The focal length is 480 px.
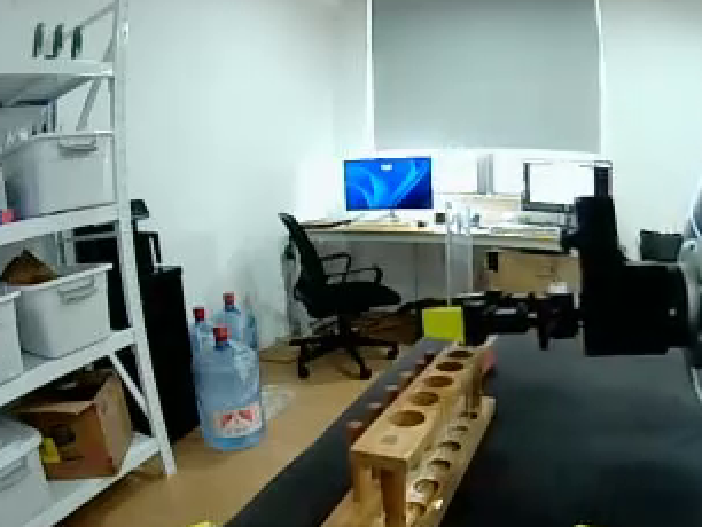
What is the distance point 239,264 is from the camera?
2672 mm

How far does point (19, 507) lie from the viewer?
3.357ft

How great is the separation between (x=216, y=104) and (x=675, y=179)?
2.537 meters

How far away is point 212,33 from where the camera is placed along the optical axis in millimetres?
2289

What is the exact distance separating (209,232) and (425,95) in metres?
1.561

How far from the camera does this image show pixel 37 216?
1.199m

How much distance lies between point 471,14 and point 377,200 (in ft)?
4.427

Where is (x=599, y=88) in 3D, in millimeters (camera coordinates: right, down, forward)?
(1381, -1078, 2405)

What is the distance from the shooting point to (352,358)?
2.736 m

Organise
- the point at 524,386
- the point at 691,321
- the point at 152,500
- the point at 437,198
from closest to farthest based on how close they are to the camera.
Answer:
the point at 691,321
the point at 524,386
the point at 152,500
the point at 437,198

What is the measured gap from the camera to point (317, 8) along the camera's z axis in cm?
296.1

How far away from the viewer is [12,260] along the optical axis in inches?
52.62

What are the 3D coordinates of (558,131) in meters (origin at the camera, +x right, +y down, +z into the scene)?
(1.178, -0.815, 2.580)

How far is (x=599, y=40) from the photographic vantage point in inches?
92.11

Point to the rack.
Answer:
[416,461]

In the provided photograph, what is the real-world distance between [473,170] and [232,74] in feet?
4.990

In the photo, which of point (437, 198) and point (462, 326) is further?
point (437, 198)

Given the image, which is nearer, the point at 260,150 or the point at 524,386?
the point at 524,386
